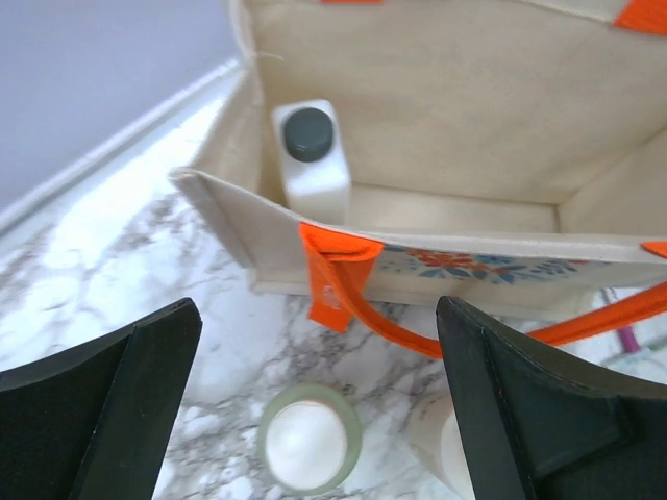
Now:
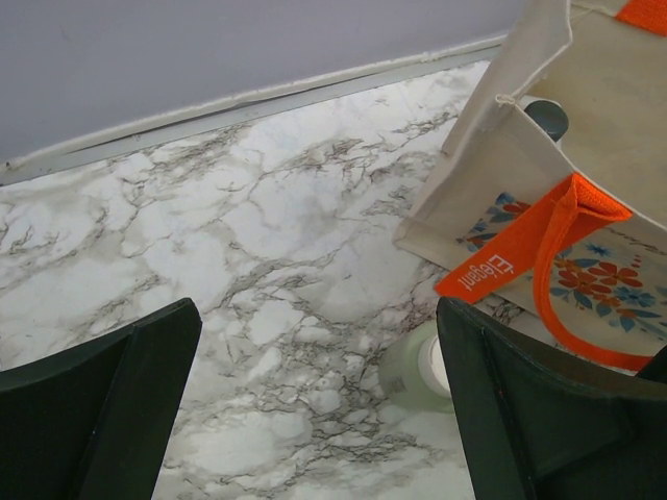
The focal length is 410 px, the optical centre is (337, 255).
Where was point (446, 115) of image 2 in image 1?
hidden
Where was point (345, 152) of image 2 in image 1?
[168, 212]
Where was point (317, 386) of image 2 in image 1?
[223, 481]
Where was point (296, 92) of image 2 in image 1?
[95, 165]
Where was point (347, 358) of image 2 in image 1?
[244, 435]
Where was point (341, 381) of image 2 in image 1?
[246, 463]
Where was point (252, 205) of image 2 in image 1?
[87, 313]
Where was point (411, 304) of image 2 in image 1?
[290, 348]
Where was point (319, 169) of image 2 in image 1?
[147, 242]
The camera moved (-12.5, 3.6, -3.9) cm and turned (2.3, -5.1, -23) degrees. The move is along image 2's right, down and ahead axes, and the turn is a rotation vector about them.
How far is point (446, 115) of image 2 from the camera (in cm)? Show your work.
In image 1: hidden, so can't triangulate
Estimated depth ≈ 53.0 cm
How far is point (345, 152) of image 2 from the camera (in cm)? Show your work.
In image 1: (168, 212)
Lens distortion: small
Corrected for the turn = (168, 212) rotated by (-2.3, 5.1, 23) degrees = (235, 176)
Parallax in x = 235 - 345 = -110 px
Pixels from centre = 235 - 337 = -102 px
Depth = (focal length * move right - pixels from centre * move ahead) / parallax = (410 * (-12.5) - (-102) * (-3.9)) / (-110) = (-5125 - 397.8) / (-110) = -5522.8 / (-110) = 50.2 cm
